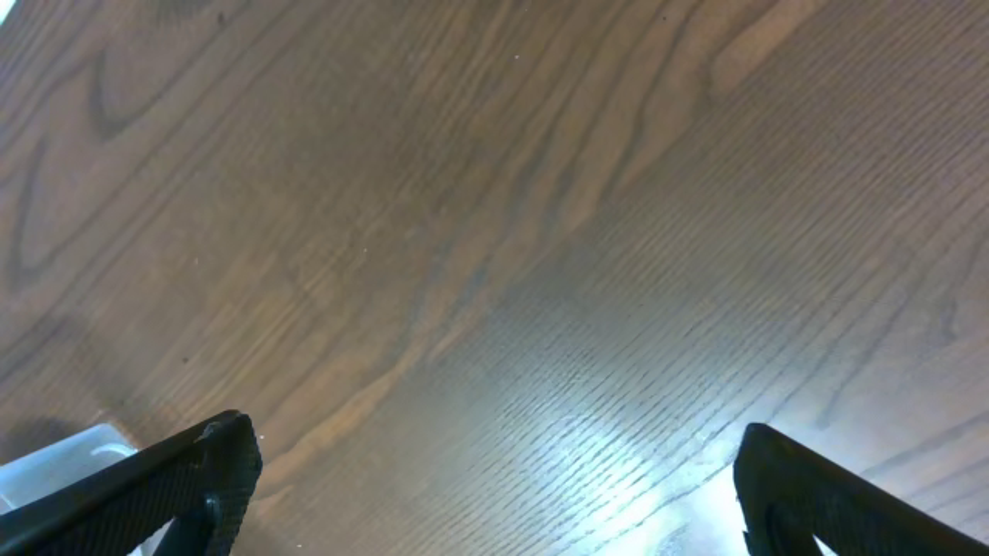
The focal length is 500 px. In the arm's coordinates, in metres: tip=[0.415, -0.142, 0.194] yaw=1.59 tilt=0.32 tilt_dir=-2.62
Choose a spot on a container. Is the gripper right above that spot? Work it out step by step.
Container: at (62, 462)
Spot straight below the gripper: (545, 285)
Offset right in the picture ≈ -0.334 m
Offset up in the picture ≈ -0.136 m
Picture right, in the arm's axes = (cos(yaw), sin(yaw)) = (cos(1.59), sin(1.59)) = (-0.019, 1.000)
Picture up, in the arm's axes = (-sin(yaw), cos(yaw)) = (-1.000, -0.019)
Move = offset right × picture right + offset up × picture up = -0.334 × (-0.019, 1.000) + (-0.136) × (-1.000, -0.019) = (0.142, -0.331) m
Goal = tip + move = (0.415, -0.142) + (0.142, -0.331) = (0.557, -0.473) m
Length of the move = √(0.142² + (-0.331)²) = 0.360 m
Lined up (within 0.02 m)? 0.360 ≥ 0.02, so no
